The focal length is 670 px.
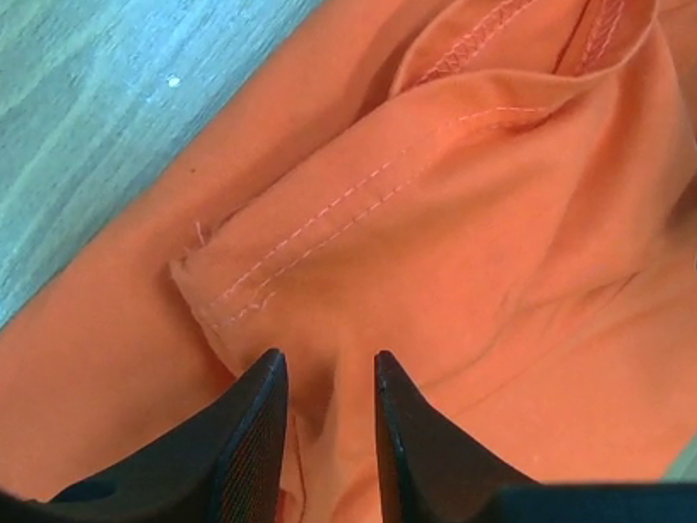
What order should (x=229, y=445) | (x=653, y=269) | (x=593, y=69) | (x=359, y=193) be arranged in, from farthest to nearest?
(x=653, y=269)
(x=593, y=69)
(x=359, y=193)
(x=229, y=445)

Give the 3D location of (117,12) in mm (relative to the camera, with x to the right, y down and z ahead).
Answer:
(-56, -60, 163)

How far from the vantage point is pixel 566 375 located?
0.725 feet

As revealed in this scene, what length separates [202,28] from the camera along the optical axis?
0.559 ft

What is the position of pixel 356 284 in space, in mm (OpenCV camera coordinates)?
(2, 6, 161)

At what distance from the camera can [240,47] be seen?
0.572 feet

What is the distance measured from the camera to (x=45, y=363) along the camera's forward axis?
6.37 inches

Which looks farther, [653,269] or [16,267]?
[653,269]

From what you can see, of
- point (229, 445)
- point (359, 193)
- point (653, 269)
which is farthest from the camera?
point (653, 269)

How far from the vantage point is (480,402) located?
0.687ft

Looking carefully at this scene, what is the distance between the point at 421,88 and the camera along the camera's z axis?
15.7cm

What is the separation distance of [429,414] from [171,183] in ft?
0.31

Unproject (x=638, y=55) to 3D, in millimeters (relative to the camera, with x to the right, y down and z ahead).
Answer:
(78, -55, 179)

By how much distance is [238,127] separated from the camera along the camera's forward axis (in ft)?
0.55

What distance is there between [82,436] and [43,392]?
0.048 ft

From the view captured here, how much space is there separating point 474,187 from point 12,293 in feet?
0.38

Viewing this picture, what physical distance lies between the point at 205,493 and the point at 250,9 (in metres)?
0.14

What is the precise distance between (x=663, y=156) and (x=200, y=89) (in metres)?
0.13

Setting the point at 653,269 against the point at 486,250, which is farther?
the point at 653,269

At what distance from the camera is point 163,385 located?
168mm

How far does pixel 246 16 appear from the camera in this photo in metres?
0.17

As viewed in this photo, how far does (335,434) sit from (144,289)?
0.06 meters

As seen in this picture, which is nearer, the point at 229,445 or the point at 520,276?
the point at 229,445
